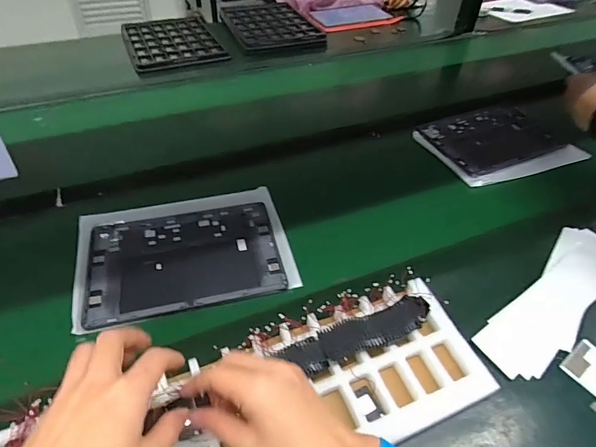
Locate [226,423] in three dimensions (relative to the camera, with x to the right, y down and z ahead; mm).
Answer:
(-56, 155, 309)

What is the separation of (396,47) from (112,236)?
91.6 centimetres

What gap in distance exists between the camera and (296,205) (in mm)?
791

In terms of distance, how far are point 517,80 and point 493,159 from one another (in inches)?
48.27

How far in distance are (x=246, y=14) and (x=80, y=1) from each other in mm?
1476

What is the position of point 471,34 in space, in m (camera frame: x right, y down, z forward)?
(0.478, -0.520, 1.096)

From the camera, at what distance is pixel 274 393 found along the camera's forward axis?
298 millimetres

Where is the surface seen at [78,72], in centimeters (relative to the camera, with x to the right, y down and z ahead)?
(-59.9, -41.1, 108.6)

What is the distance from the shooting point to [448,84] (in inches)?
48.08

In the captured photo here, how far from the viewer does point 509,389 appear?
0.436 meters

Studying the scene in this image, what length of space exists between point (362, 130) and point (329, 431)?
59.4 centimetres

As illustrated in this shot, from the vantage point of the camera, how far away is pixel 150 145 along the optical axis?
79.3cm

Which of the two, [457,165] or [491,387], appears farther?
[457,165]

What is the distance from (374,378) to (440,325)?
0.105 m

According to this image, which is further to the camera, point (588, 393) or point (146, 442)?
point (588, 393)

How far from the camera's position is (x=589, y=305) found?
505 mm

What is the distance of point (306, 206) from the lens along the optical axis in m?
0.793

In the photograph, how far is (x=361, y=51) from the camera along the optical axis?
1.097m

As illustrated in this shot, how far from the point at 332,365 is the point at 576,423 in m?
0.263

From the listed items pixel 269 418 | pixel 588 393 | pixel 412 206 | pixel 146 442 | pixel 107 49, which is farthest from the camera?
pixel 107 49

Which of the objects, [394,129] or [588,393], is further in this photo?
[394,129]

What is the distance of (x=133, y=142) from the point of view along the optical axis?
773mm

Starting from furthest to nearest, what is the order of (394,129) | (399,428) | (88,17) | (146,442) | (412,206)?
(88,17) > (394,129) > (412,206) > (399,428) > (146,442)
